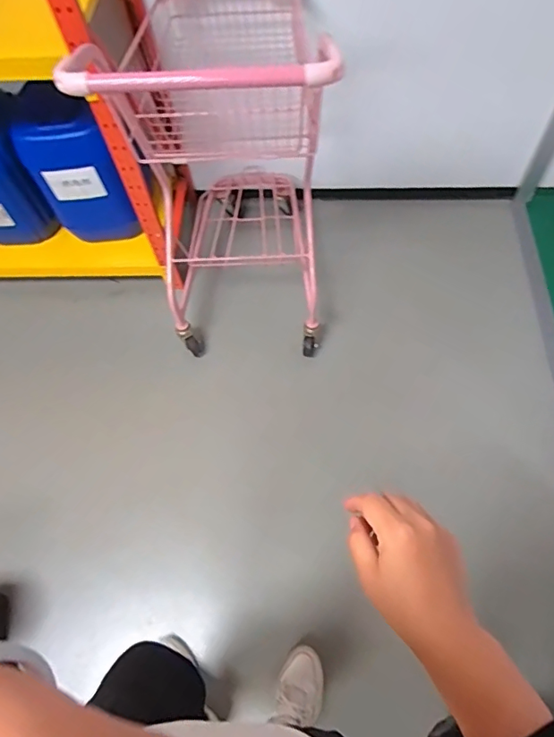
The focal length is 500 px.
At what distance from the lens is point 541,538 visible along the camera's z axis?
1.398 meters

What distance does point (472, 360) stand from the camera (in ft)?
5.112

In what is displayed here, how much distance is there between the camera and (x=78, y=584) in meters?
1.413

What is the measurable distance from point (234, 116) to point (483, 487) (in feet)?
4.131

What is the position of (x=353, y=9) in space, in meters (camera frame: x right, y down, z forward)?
(0.224, -1.059, 1.426)

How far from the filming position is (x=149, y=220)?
140.0cm

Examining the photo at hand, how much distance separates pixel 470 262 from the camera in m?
1.713

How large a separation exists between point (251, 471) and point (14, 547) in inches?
27.70

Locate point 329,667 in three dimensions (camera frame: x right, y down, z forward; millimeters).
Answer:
(126, 712, 1219)

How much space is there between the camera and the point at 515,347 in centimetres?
153.2

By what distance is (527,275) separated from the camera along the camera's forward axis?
64.77 inches

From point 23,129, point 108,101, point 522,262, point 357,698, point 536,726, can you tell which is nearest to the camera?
point 536,726

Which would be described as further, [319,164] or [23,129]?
[319,164]

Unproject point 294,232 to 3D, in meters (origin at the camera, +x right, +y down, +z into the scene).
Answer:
(0.055, -0.439, 1.596)

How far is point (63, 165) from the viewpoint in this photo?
138.4 centimetres

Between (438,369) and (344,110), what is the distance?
0.920m

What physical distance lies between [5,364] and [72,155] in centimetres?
79.4

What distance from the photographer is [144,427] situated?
165.5cm

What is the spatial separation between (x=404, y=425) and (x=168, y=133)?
1.094m

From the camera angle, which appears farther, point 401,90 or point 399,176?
point 399,176

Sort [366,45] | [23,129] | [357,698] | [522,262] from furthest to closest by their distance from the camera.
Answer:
1. [522,262]
2. [366,45]
3. [23,129]
4. [357,698]

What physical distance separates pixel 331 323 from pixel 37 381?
40.96 inches

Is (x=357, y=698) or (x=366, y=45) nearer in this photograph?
(x=357, y=698)
